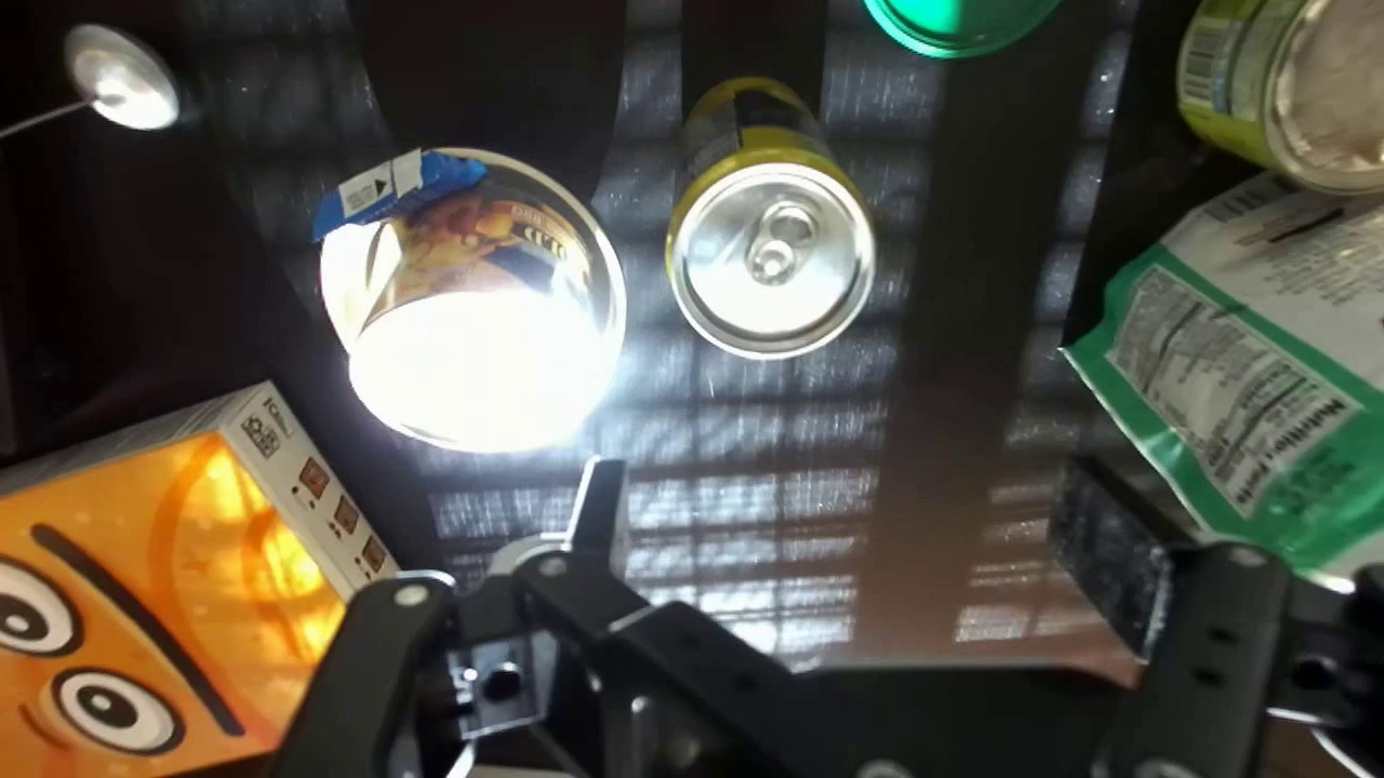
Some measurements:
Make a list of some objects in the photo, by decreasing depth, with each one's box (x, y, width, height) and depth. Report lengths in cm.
1. orange cardboard box: [0, 383, 397, 395], 37.7 cm
2. metal spoon: [0, 25, 179, 113], 28.9 cm
3. green and white bag: [1066, 174, 318, 404], 27.0 cm
4. round snack canister: [1177, 0, 207, 194], 26.4 cm
5. round snack canister: [321, 149, 305, 303], 25.3 cm
6. round snack canister: [666, 78, 210, 281], 21.9 cm

